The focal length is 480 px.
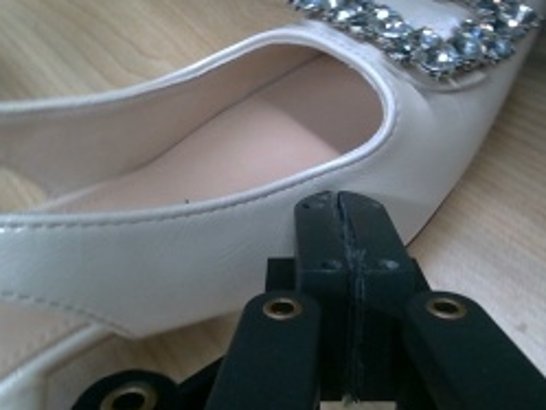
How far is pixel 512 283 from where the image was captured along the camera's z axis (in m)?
0.11

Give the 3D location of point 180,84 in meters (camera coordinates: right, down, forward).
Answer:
(-0.032, -0.043, 0.172)

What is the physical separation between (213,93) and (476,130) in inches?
3.75

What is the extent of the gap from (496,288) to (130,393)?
0.09 m

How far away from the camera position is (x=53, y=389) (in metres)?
0.14

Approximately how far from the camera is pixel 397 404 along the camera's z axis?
0.253ft

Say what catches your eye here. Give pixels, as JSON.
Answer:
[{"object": "jewelled buckle", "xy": [415, 3]}]

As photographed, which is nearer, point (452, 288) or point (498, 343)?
point (498, 343)

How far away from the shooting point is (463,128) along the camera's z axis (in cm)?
11.4

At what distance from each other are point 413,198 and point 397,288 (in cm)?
4.1

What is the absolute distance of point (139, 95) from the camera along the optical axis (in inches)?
6.63

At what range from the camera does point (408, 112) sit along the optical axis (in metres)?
0.10

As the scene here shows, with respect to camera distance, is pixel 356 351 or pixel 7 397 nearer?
pixel 356 351

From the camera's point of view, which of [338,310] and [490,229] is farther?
[490,229]

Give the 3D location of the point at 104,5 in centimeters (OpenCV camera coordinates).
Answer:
(-8.4, -10.0, 24.3)

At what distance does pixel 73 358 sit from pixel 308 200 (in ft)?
0.30

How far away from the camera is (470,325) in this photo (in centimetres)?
6.6

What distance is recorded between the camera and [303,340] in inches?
2.53
